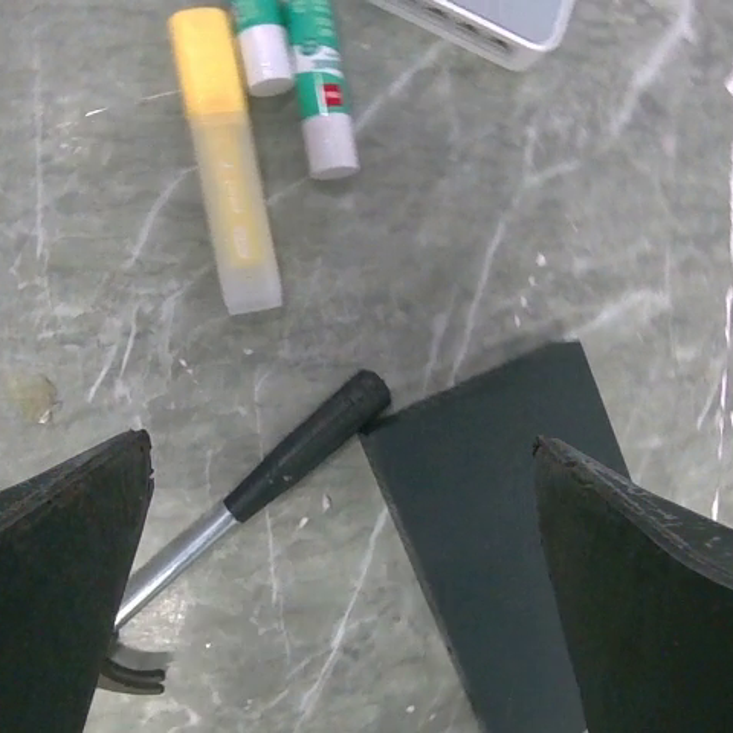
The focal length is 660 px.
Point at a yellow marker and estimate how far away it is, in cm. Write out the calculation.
Location: (213, 100)
Edges: (199, 164), (253, 154)
Span in the image = √((253 − 199)² + (164 − 154)²) = 55 px
Real span ≈ 2.1 cm
Distance from the camera = focal length × real span ÷ span in the image = 660 × 2.1 ÷ 55 = 25.2 cm
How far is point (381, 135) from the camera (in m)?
0.28
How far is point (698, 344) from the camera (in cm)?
31.7
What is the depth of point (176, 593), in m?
0.27
